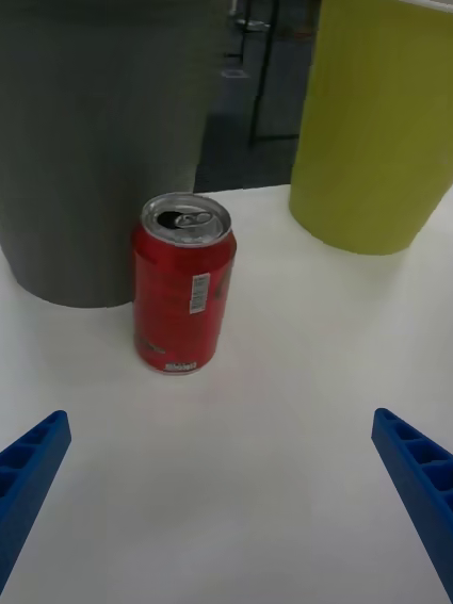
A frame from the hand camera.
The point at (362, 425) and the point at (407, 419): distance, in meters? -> 0.038 m
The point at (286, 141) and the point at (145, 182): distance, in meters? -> 2.276 m
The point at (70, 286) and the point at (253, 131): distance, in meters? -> 2.132 m
